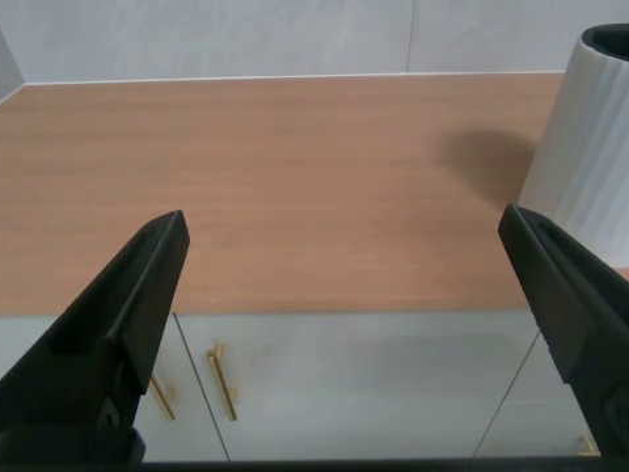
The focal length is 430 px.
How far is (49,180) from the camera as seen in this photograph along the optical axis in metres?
0.585

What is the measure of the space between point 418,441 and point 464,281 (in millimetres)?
380

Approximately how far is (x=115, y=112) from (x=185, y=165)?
0.262 m

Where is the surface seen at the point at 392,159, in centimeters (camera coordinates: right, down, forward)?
(11.5, -11.4, 63.0)

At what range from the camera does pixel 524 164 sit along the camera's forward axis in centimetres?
61.4

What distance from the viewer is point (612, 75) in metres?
0.356

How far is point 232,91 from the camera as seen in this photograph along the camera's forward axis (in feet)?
2.780

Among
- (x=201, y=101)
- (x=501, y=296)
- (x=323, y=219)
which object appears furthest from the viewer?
(x=201, y=101)

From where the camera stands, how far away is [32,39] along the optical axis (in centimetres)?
82.5

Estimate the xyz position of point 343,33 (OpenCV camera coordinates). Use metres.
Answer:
(0.058, -0.401, 0.839)

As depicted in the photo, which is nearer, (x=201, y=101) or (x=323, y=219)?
(x=323, y=219)

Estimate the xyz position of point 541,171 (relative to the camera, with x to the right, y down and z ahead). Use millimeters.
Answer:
(245, -70, 454)

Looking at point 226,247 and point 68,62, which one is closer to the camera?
point 226,247

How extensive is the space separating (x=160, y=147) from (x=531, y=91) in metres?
0.706

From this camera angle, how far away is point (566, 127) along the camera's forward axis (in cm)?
40.8

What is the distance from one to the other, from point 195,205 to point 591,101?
43.8 centimetres

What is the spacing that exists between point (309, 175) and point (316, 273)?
195 millimetres

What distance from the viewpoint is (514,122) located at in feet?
2.395

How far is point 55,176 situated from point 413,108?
59.9 centimetres

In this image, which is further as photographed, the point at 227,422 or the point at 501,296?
the point at 227,422

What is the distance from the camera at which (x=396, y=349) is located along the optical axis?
489mm

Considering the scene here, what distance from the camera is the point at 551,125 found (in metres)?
0.434

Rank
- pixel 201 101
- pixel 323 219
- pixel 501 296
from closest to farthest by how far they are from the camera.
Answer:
pixel 501 296 → pixel 323 219 → pixel 201 101
